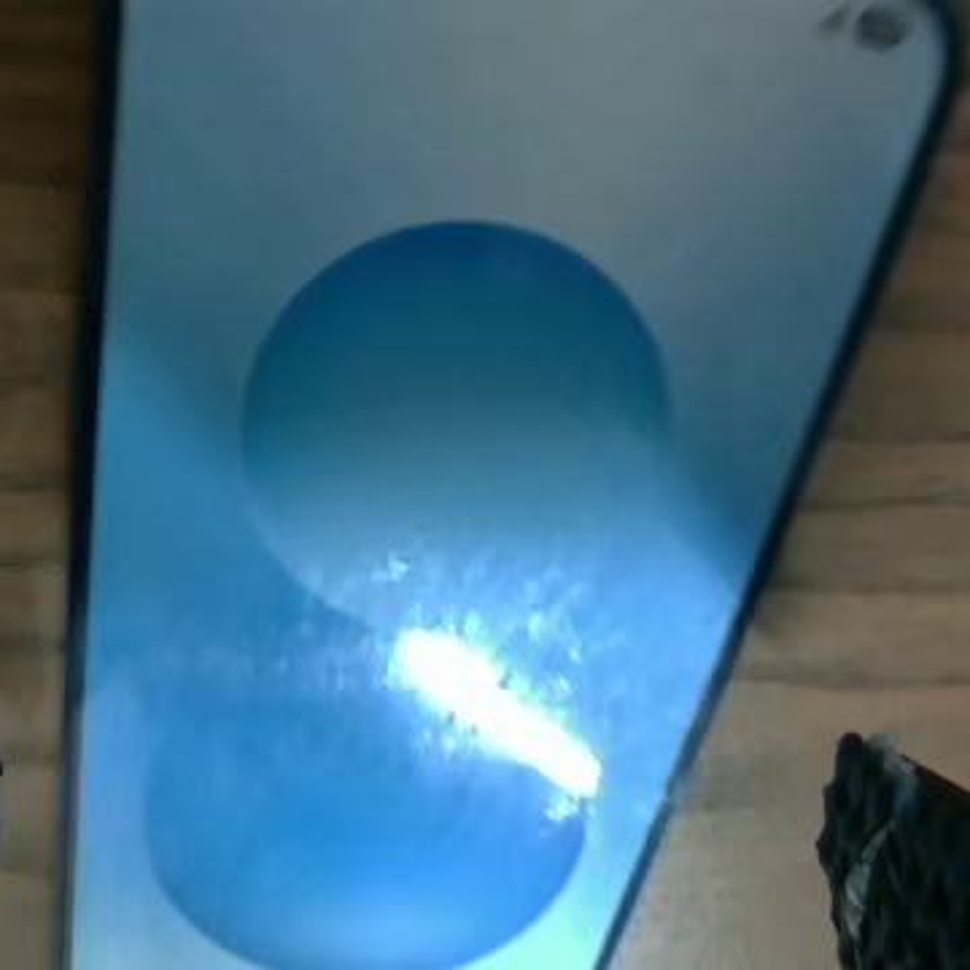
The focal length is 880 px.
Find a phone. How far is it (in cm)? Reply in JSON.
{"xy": [497, 227], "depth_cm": 8.7}
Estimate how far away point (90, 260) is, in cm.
8.7
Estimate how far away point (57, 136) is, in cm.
8.2
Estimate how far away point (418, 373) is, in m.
0.09
